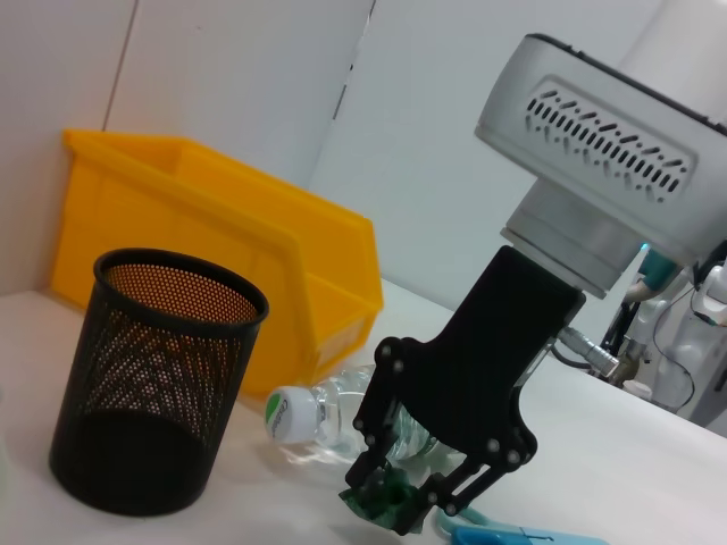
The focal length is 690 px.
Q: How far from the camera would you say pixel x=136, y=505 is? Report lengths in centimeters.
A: 32.6 centimeters.
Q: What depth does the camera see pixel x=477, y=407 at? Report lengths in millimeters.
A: 308 millimeters.
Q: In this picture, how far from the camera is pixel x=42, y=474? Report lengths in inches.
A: 13.1 inches.
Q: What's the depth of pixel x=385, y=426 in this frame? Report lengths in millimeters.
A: 339 millimeters.
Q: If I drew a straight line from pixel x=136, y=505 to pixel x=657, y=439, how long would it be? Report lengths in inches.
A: 20.5 inches.
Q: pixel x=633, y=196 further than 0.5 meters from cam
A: No.
